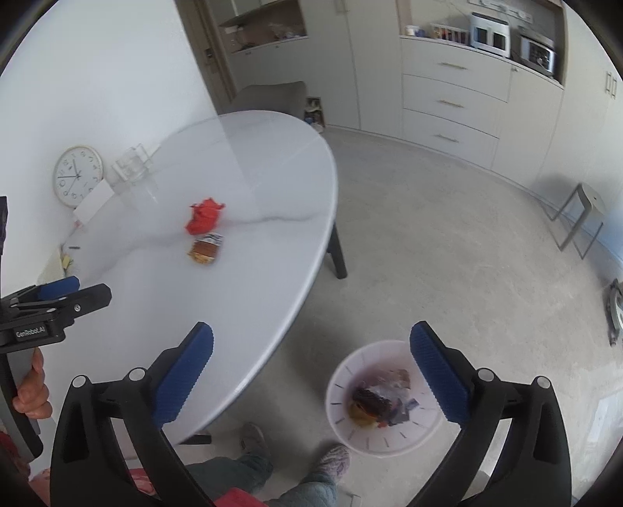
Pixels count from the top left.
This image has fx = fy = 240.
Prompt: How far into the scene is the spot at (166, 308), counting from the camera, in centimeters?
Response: Around 34.3 cm.

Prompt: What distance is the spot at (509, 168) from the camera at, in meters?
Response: Around 1.265 m.

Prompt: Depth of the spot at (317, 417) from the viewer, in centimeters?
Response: Around 82.1 cm.

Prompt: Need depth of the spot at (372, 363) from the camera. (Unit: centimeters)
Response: Around 54.7 cm.

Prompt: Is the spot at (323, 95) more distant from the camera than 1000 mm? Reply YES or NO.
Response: YES.

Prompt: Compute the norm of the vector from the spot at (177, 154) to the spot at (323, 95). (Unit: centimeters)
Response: Around 170.8 cm.

